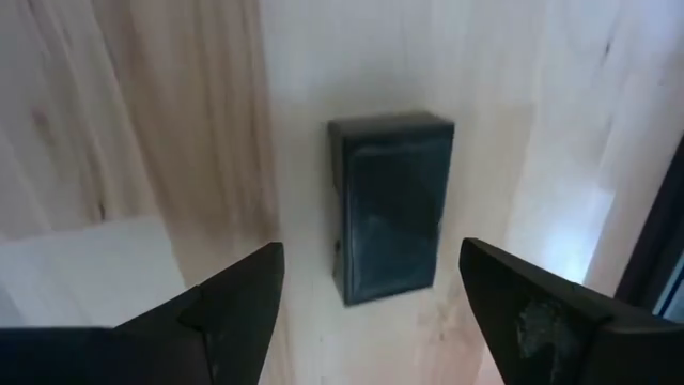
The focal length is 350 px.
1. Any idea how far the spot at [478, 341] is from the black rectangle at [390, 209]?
12.6 cm
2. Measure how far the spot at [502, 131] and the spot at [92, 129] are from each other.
13.3 cm
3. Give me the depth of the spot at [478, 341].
18.9 cm
